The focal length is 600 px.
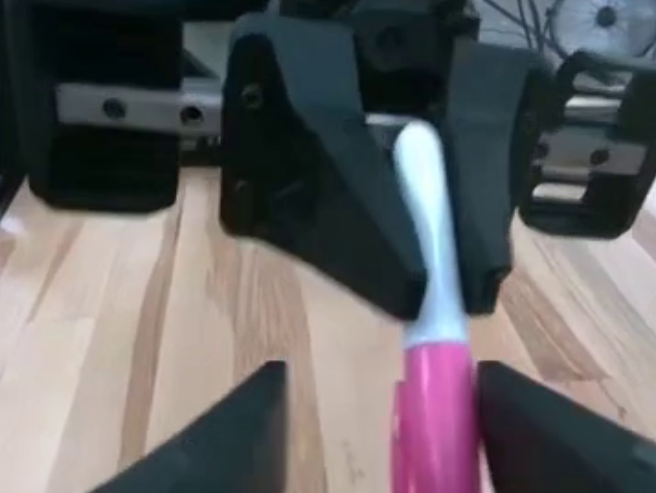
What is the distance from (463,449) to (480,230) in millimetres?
40

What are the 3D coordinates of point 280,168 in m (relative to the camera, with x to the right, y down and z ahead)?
(-0.012, -0.020, 0.155)

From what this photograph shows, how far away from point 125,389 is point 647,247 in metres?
0.39

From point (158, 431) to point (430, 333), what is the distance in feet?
0.80

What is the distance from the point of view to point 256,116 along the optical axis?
0.15 metres

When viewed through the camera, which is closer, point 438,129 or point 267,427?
point 267,427

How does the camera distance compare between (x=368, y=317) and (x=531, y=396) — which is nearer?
(x=531, y=396)

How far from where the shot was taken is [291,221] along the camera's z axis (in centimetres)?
14.9

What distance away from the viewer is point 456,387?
99 mm

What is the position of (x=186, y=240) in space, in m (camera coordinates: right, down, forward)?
(-0.108, -0.004, 0.457)

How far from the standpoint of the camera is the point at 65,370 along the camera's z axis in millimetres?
341

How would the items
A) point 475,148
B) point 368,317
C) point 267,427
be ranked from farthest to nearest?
point 368,317 → point 475,148 → point 267,427

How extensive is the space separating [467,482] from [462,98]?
0.09m

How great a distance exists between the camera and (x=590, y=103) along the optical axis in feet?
0.59

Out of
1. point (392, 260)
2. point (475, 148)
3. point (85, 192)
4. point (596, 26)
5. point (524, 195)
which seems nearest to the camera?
point (392, 260)

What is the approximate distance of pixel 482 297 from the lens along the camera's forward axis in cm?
10.7

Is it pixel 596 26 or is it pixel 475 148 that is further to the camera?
pixel 596 26

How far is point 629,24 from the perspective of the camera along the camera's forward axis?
3.45 meters

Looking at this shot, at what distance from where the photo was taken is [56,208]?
0.545 ft

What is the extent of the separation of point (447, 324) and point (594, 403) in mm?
267

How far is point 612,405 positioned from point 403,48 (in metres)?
0.25

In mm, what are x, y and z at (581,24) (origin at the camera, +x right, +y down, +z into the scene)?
(1454, -1266, 3481)

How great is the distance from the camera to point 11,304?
0.39m
